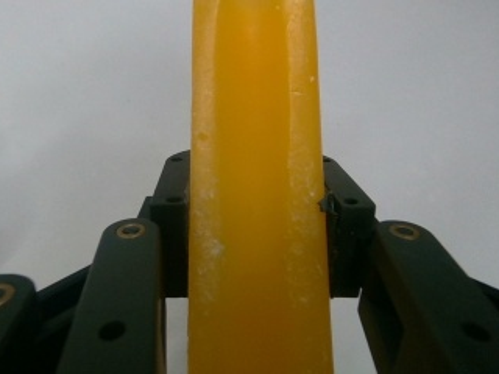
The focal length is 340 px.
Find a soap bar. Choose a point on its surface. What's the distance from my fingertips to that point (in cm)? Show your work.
Where the fingertips would meet: pixel (241, 172), depth ≈ 10.8 cm
Soap bar: pixel (259, 331), depth ≈ 7.4 cm
Forward = object depth − fingertip depth = 7.4 − 10.8 = -3.4 cm
Right of the fingertips ≈ 0.3 cm
Down from the fingertips ≈ 3.6 cm
Straight-line distance = √(forward² + right² + down²) = √((-3.4)² + 0.3² + 3.6²) = 5.0 cm
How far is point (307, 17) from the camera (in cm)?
9.1
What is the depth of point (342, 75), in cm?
22.7
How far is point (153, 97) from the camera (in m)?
0.213
